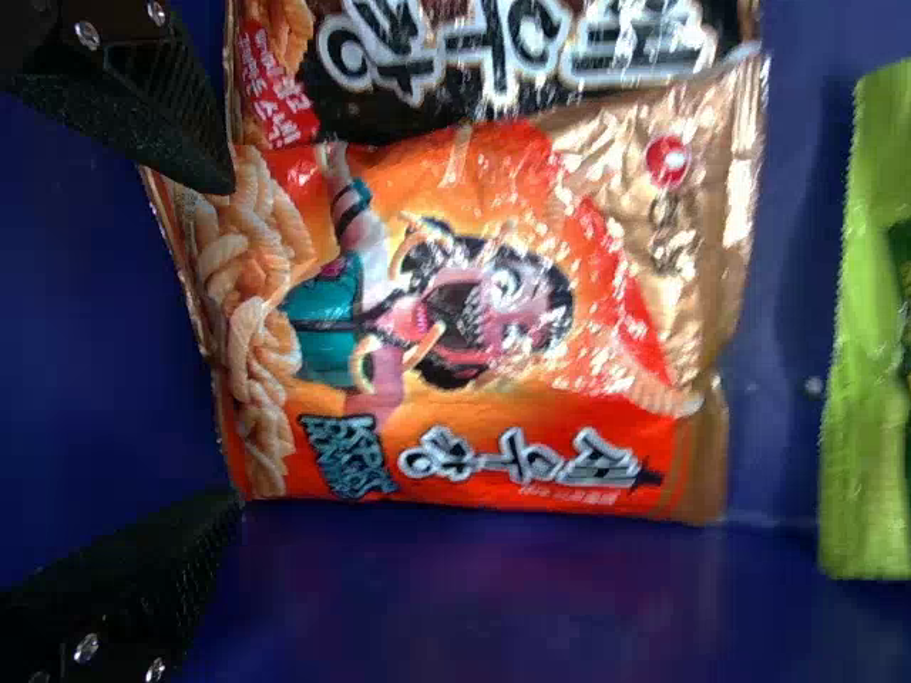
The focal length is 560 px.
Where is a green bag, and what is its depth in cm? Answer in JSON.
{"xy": [869, 342], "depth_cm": 17.8}
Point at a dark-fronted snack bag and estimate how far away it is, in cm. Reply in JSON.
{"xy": [513, 43], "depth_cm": 18.6}
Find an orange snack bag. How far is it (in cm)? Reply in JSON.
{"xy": [470, 329], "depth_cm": 19.4}
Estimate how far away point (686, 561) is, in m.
0.21
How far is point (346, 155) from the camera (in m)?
0.21
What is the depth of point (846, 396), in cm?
18.7
